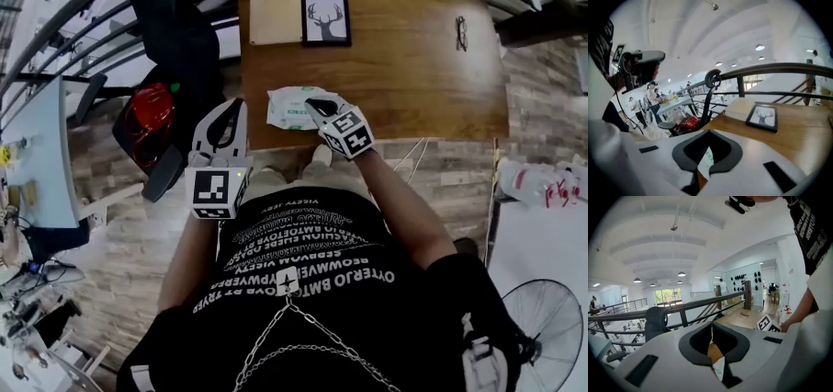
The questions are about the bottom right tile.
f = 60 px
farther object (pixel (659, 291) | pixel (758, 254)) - Pixel (659, 291)
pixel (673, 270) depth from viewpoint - 4.7 m
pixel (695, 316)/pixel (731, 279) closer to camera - Pixel (695, 316)
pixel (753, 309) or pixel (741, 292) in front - Pixel (741, 292)
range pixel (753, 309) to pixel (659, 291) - 7.8 m
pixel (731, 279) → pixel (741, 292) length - 3.1 m
